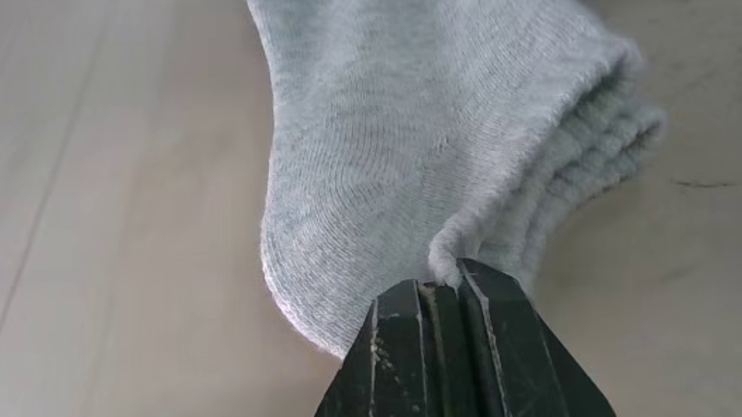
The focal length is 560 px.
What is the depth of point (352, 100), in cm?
13.6
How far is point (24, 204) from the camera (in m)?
0.18
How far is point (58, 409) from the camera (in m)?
0.13
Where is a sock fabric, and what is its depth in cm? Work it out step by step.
Pixel: (455, 107)
Edge pixels: (273, 142), (654, 109)
Span in pixels = sqrt((654 - 273)^2 + (142 - 109)^2) = 382 px
Physical span ≈ 8.7 cm
Depth = focal length * physical span / span in pixels = 560 * 8.7 / 382 = 12.8 cm
